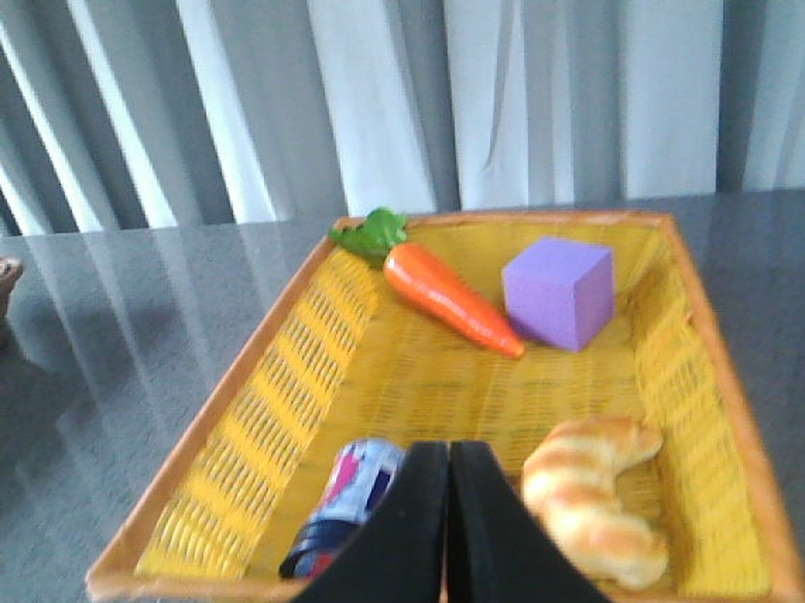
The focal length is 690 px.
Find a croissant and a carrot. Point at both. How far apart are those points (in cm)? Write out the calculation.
Croissant: at (569, 473), depth ≈ 36.2 cm
Carrot: at (415, 271), depth ≈ 54.3 cm
Offset in the image plane ≈ 14.7 cm
Depth offset = 54.3 − 36.2 = 18.1 cm
Straight-line distance = √(offset in the image plane² + depth offset²) = √(14.7² + 18.1²) = 23.3 cm
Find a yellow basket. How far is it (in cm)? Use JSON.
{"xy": [341, 366], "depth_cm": 51.8}
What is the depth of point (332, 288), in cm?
54.3
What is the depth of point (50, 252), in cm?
78.9
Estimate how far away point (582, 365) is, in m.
0.50
